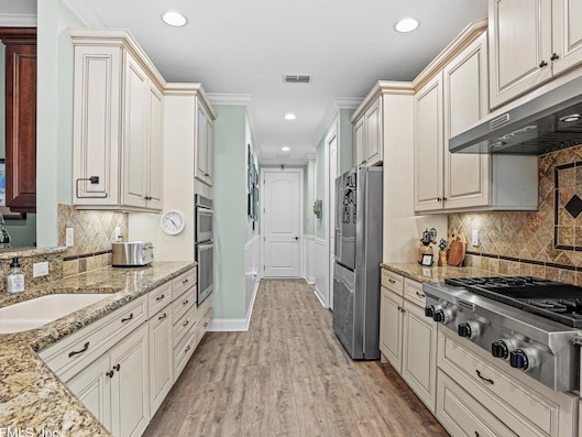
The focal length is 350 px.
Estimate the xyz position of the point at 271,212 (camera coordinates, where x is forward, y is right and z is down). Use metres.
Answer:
(7.85, -0.44, -0.12)

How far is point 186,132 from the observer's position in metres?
3.27

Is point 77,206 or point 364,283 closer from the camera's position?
point 77,206

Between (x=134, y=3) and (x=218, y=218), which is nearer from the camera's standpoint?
(x=134, y=3)

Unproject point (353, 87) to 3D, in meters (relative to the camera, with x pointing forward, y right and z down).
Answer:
(3.80, 0.67, -1.40)

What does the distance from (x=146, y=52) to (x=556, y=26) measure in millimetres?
2925

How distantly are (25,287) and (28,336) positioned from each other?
35.6 inches

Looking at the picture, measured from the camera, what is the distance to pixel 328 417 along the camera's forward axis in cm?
223

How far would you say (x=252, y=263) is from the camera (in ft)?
16.3

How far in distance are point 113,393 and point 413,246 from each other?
2.50 meters

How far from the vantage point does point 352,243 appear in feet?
10.5

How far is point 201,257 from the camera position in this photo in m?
3.33

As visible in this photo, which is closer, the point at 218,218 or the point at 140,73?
the point at 140,73

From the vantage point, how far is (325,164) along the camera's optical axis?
17.4ft

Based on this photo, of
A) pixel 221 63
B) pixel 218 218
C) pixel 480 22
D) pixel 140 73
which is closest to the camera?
pixel 480 22

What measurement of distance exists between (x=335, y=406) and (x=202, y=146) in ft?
8.33

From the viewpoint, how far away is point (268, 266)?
7.80m

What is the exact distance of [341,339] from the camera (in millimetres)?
3508

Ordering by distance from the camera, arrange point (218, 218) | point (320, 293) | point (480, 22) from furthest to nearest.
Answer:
point (320, 293), point (218, 218), point (480, 22)

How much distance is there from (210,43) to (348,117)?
74.9 inches

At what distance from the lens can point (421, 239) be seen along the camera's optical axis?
3.11m

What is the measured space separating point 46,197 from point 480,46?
278cm

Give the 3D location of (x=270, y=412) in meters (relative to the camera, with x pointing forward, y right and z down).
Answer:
(2.29, -0.14, 1.26)
